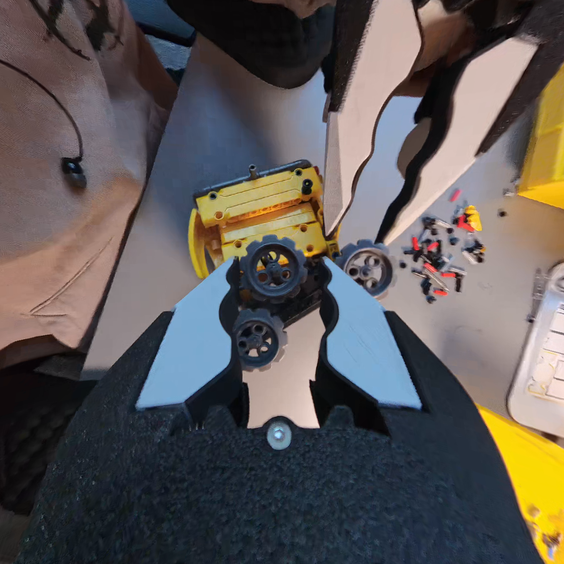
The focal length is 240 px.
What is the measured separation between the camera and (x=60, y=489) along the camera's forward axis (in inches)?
1.83

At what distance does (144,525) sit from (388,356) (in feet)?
0.226

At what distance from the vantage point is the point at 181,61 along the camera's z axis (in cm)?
33.0

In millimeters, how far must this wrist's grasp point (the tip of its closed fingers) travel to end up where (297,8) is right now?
203

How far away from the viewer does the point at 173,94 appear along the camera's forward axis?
0.926 ft

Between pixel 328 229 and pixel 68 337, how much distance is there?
0.937 feet

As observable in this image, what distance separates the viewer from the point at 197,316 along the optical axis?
0.089 metres

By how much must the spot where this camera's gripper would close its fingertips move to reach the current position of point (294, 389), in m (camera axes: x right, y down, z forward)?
(0.015, 0.141, 0.126)

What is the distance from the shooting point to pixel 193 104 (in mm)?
250

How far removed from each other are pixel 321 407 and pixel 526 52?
30.8 centimetres

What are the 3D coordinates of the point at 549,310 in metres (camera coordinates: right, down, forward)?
(0.351, 0.038, 0.310)

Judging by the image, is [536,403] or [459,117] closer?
[459,117]

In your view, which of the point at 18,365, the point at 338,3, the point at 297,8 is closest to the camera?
the point at 338,3

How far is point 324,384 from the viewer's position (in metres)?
0.075

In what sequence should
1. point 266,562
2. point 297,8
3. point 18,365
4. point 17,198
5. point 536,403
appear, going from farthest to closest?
point 536,403 > point 18,365 > point 297,8 > point 17,198 > point 266,562

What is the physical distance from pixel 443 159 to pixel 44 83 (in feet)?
0.840

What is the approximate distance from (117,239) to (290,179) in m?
0.195

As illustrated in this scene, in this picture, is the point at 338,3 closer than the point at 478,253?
Yes

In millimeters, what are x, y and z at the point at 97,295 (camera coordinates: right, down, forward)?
(-194, 15, 248)

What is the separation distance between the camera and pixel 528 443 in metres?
0.257

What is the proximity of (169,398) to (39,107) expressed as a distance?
225 millimetres

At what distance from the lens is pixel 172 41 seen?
1.031ft

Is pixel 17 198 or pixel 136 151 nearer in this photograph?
pixel 17 198

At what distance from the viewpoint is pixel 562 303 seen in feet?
0.991

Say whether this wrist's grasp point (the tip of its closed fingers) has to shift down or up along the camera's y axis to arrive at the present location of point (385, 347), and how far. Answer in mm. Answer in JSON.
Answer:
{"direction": "down", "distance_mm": 36}

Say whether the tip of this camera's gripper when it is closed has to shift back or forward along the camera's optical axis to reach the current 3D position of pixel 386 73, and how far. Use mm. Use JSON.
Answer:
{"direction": "back", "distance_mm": 51}

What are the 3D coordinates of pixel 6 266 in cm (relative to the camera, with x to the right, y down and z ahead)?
(-21.6, -1.2, 18.6)
